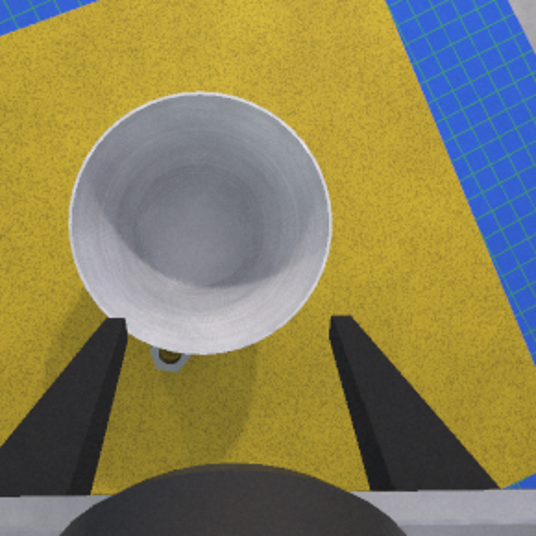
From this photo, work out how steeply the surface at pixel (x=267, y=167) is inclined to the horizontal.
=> 78 deg
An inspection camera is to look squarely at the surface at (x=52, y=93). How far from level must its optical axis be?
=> 90 deg
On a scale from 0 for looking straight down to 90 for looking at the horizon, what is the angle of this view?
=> 9 deg
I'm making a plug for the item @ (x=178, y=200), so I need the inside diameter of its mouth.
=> 0.09 m
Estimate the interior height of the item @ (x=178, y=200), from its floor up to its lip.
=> 0.09 m
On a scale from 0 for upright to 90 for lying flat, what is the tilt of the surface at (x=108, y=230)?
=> 12 deg
